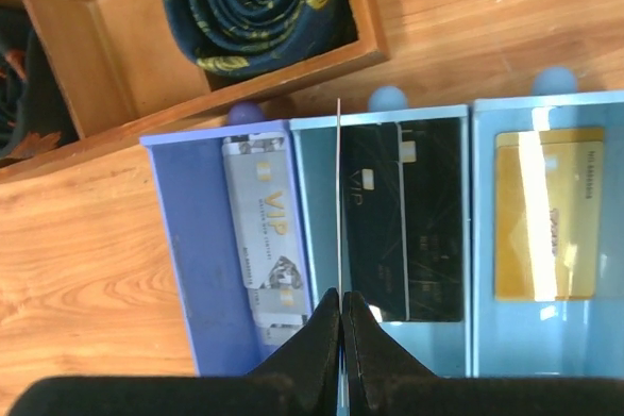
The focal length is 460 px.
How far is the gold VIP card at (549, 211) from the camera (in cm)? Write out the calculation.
True span ~ 9.4 cm
Opposite edges: (549, 131), (549, 300)
Apparent span = 300 - 131 = 169 px
Depth = focal length * true span / apparent span = 460 * 9.4 / 169 = 25.6 cm
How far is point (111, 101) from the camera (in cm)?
28.0
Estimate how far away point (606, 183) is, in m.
0.232
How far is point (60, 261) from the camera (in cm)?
34.7
